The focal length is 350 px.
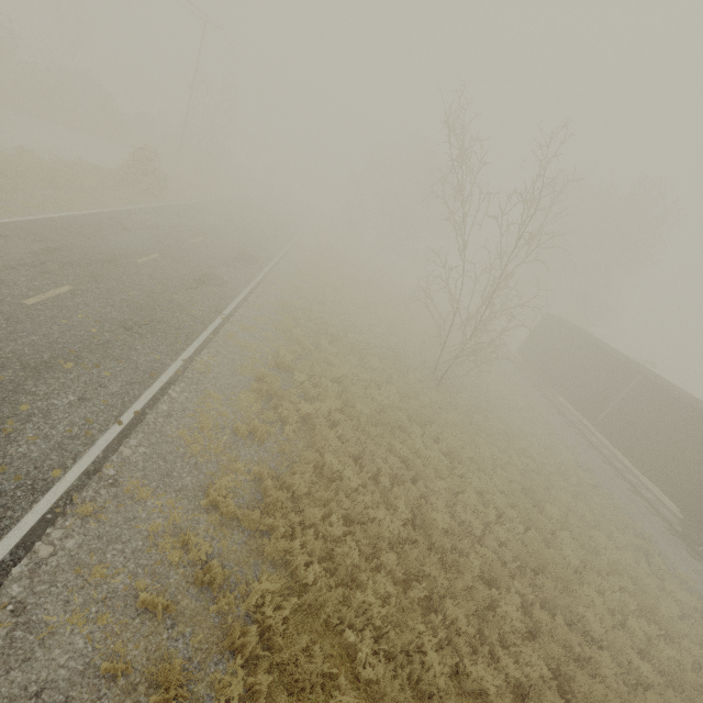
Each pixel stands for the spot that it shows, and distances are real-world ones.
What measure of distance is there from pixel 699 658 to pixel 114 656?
45.6 ft

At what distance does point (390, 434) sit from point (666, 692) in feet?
27.9

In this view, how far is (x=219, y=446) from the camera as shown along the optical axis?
7754 millimetres

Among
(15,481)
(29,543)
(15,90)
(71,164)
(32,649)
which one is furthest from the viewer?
(15,90)

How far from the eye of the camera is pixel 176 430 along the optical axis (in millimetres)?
7805

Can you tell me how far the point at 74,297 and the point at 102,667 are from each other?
8760 mm

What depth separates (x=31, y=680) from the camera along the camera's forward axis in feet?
13.0

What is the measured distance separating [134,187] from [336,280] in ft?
44.0

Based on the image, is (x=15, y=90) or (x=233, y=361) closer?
(x=233, y=361)

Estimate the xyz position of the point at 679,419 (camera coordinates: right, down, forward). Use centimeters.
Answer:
(1463, 301, 1569)

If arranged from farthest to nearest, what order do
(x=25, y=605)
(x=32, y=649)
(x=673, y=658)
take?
(x=673, y=658) → (x=25, y=605) → (x=32, y=649)

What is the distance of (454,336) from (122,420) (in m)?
24.4

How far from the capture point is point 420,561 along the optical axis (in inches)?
313

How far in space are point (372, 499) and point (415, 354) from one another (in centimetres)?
1227

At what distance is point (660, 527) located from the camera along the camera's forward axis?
48.9 feet

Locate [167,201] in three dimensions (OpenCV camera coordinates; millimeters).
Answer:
(-11786, -9604, 22516)

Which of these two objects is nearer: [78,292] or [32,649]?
[32,649]

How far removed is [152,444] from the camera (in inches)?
284

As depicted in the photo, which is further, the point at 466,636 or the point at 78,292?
the point at 78,292

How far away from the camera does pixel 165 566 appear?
18.1 ft

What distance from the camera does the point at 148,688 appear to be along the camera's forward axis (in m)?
4.33
